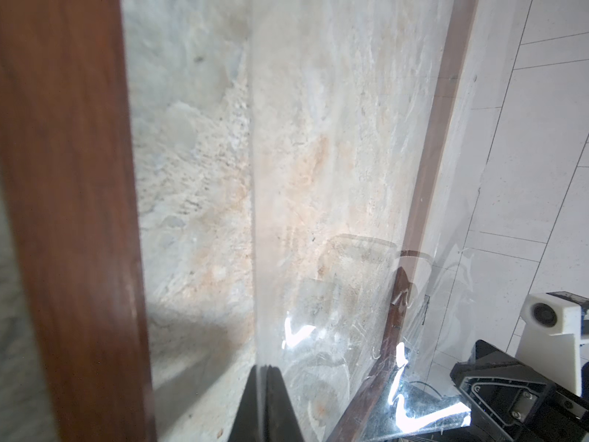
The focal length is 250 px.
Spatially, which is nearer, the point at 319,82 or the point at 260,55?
the point at 260,55

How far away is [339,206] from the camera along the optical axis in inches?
6.03

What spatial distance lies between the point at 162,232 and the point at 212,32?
5.1 centimetres

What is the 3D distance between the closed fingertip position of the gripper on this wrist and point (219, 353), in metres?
0.02

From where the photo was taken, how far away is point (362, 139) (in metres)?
0.16

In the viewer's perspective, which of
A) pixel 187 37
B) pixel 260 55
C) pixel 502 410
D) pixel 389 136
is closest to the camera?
pixel 187 37

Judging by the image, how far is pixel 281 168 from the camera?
0.10 metres

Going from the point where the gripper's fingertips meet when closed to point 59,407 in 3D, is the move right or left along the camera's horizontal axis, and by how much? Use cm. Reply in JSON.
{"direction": "left", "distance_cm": 3.8}

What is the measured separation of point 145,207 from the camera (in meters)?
0.06

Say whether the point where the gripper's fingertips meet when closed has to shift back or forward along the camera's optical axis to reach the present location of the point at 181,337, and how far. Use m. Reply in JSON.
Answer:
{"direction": "back", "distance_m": 0.017}

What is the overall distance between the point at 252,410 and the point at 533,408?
34.2 cm

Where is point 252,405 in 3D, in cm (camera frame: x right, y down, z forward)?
(-1.2, 5.0, 6.8)

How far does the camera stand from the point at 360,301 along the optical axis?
232 mm

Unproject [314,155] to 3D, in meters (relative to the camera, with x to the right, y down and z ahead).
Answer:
(0.008, -0.028, 0.120)

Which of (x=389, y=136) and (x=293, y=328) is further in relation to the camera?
(x=389, y=136)

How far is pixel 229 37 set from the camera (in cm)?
7.0

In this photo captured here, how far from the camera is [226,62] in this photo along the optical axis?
2.78 inches

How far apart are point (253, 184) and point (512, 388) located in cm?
34.7

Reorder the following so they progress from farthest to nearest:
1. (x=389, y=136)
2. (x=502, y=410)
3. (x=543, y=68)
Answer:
(x=543, y=68) → (x=502, y=410) → (x=389, y=136)

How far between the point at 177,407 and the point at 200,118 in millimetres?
87

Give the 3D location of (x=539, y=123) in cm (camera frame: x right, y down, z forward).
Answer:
(45.9, -17.2, 55.1)

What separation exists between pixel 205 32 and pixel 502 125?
693 millimetres

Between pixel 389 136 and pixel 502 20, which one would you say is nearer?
pixel 389 136

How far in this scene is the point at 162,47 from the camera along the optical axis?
0.06m

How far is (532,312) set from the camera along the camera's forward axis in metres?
0.30

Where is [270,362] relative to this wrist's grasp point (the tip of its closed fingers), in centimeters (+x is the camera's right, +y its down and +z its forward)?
(0.1, 1.3, 3.4)

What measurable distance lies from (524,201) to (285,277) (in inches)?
25.97
